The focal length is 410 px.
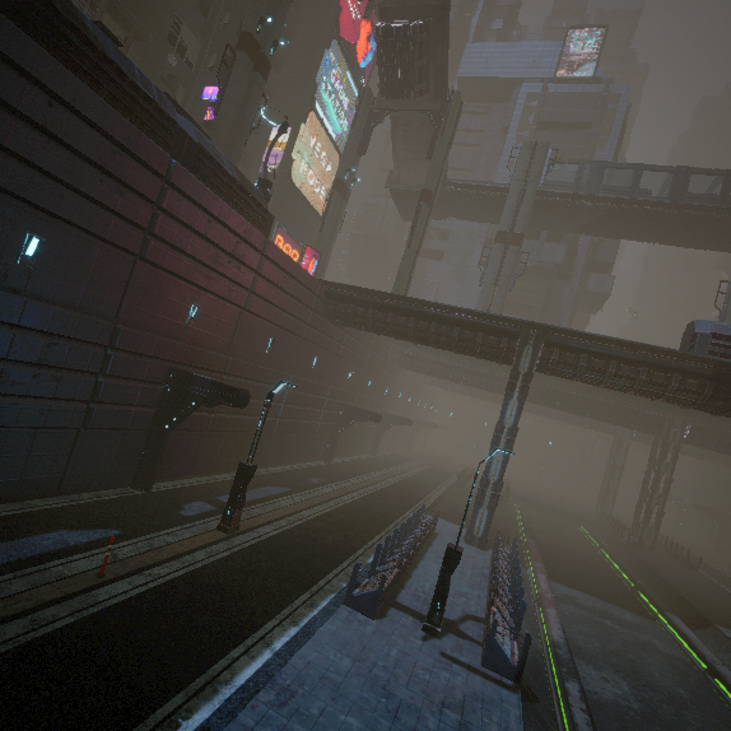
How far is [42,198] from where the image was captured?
1083cm

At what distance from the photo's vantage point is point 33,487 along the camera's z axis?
12561 millimetres

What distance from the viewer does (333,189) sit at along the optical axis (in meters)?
33.2

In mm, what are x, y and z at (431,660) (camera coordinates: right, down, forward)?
(1682, 7563, 10305)

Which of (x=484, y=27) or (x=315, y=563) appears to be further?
(x=484, y=27)

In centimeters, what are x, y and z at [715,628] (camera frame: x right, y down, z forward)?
(1745, 1314, 2014)

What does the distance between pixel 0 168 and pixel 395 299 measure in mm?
18094

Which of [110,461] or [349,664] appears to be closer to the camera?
[349,664]

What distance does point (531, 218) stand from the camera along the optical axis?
1505 inches

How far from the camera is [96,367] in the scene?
1329cm

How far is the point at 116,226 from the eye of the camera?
12806mm

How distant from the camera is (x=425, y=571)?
1610 cm

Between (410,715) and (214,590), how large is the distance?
219 inches

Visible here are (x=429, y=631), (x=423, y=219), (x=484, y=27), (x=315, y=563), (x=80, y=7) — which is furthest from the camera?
(x=484, y=27)

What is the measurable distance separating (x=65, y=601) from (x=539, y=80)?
64596 mm

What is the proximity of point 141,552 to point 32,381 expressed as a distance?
228 inches

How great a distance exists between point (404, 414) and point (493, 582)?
40374 millimetres

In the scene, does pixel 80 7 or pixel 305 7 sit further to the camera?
pixel 305 7

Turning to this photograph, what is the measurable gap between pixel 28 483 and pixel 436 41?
3486 cm

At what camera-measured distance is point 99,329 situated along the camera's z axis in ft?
43.0

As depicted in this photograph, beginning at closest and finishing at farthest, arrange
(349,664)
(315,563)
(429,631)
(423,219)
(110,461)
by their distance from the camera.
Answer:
1. (349,664)
2. (429,631)
3. (315,563)
4. (110,461)
5. (423,219)

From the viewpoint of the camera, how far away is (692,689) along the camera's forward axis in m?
15.2

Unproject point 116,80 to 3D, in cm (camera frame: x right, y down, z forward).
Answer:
(-745, -851, 1235)
